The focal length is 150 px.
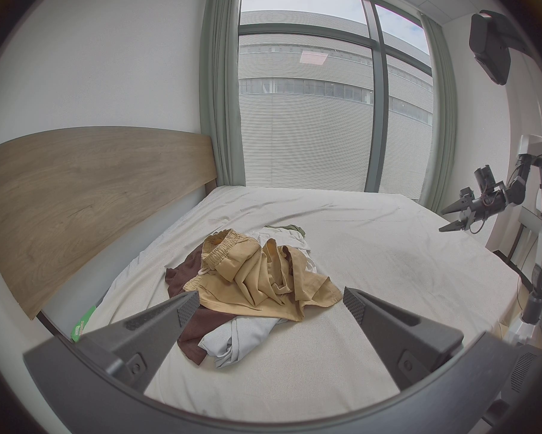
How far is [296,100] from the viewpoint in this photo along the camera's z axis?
1.227 m

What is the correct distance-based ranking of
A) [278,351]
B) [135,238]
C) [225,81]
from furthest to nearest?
[225,81] → [135,238] → [278,351]

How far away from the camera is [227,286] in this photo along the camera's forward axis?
1.093ft

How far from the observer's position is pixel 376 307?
2.50 inches

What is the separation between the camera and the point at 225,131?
119.0 cm

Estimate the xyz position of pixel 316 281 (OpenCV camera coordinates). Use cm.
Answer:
(12.3, 17.1, 38.9)

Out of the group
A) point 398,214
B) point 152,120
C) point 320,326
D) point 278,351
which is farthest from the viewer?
point 398,214

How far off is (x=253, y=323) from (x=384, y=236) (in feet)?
2.284

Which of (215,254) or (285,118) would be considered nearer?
(215,254)

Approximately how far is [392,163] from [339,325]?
1750mm

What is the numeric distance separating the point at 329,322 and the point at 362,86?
193.2 centimetres

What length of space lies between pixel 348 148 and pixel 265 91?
97.9cm

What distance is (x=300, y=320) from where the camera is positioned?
1.056 ft

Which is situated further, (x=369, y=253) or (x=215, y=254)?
(x=369, y=253)

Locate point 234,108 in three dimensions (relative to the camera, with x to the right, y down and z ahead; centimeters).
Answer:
(-29.9, -89.6, 110.0)

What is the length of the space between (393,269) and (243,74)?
1804mm

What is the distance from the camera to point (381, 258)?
20.07 inches

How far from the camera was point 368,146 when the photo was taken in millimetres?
1380

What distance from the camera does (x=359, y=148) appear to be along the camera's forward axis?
139.4 cm

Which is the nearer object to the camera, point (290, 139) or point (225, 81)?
point (225, 81)

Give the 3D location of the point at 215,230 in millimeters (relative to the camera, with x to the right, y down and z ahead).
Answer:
(-247, 62, 669)

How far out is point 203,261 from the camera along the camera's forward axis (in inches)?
13.55

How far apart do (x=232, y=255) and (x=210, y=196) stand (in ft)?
2.970
